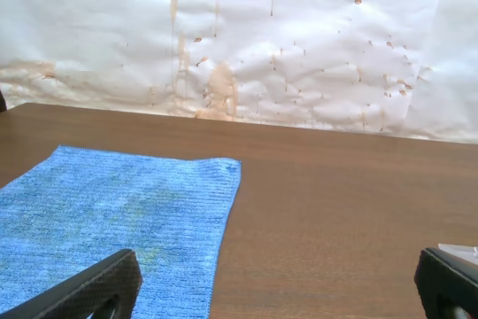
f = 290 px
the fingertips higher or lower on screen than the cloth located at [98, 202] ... lower
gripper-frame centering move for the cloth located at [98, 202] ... 23.2 cm left; 13.4 cm down
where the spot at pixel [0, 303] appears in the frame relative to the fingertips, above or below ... below
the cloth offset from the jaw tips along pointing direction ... 21.2 cm
